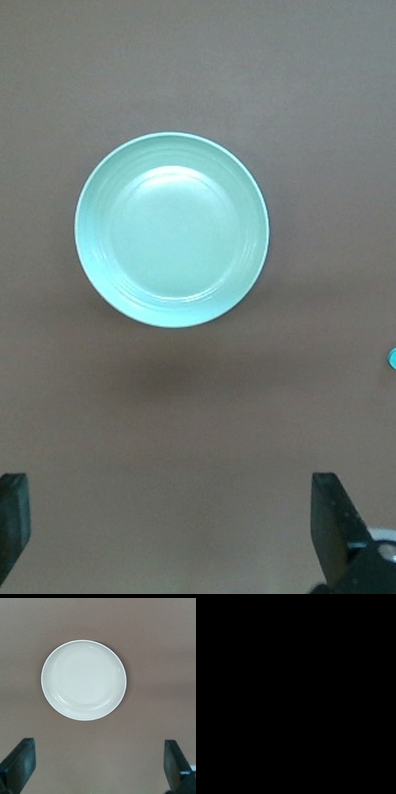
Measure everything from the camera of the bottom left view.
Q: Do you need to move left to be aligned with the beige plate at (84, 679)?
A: yes
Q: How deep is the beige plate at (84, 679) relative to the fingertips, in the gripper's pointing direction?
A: Roughly 37.2 cm ahead of the tips.
